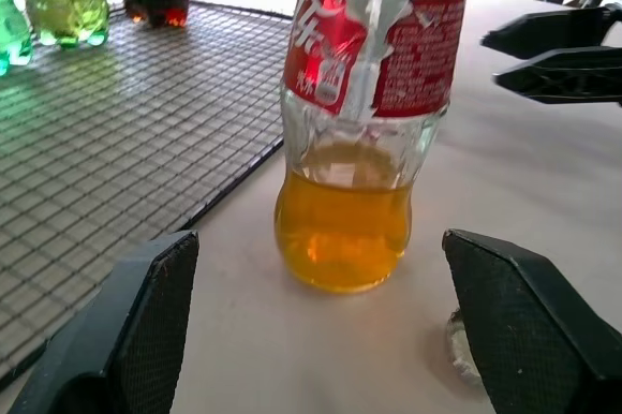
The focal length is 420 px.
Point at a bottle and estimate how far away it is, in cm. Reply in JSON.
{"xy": [375, 29], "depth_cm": 12.1}
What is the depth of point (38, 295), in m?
0.151
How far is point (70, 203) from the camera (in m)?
0.194
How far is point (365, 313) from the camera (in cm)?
15.9
